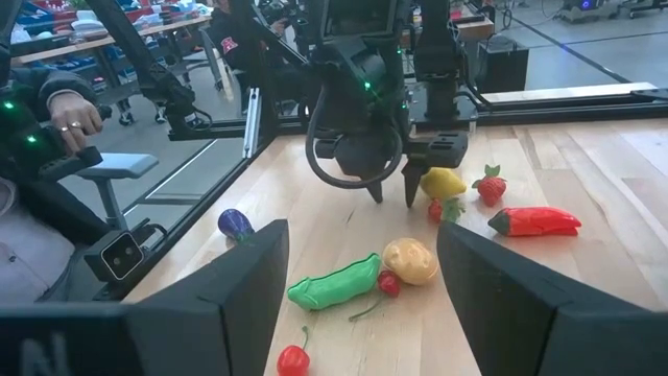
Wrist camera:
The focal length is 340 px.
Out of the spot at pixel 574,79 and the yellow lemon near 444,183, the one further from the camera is the spot at pixel 574,79.
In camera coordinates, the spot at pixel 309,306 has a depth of 31.3cm.
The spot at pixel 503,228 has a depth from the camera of 36.1cm.
